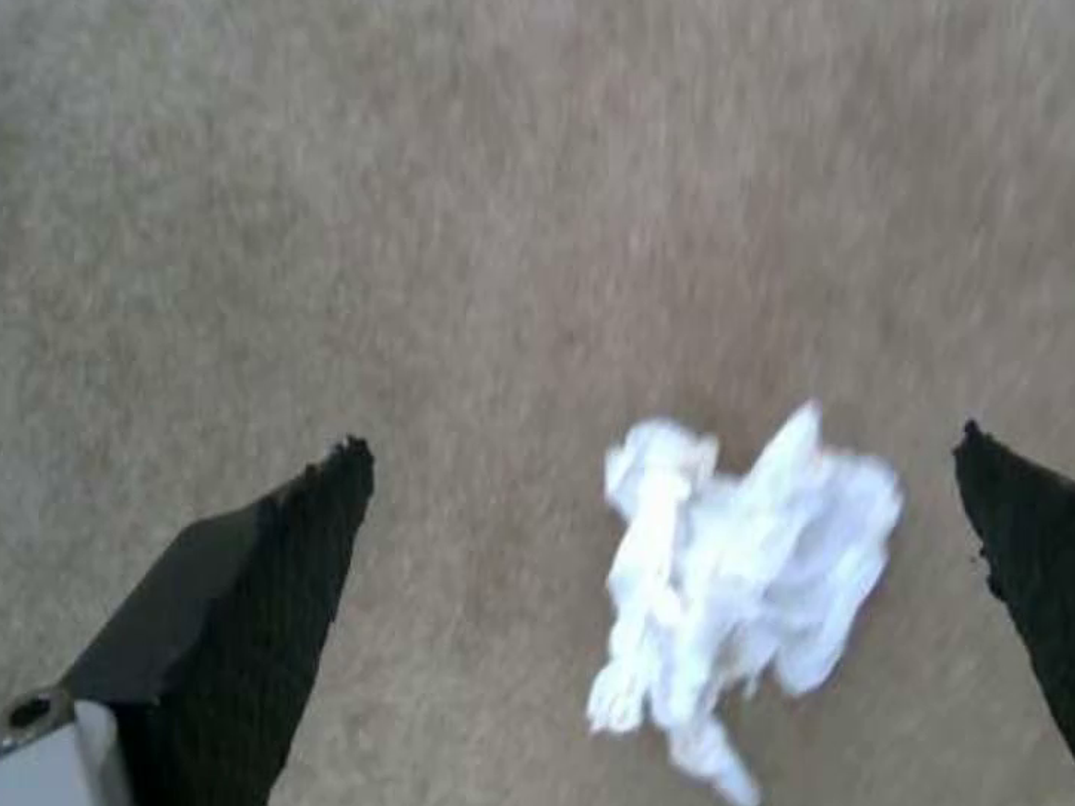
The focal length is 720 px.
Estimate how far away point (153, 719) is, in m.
0.068
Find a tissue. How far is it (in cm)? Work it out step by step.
Pixel: (735, 587)
Edges: (622, 522), (845, 643)
Size in the image = sqrt((845 - 622)**2 + (643 - 522)**2) = 254 px
Physical size ~ 7.2 cm
Distance from the camera = focal length * physical size / size in the image = 720 * 7.2 / 254 = 20.4 cm
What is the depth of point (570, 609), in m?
0.242
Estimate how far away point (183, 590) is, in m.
0.082
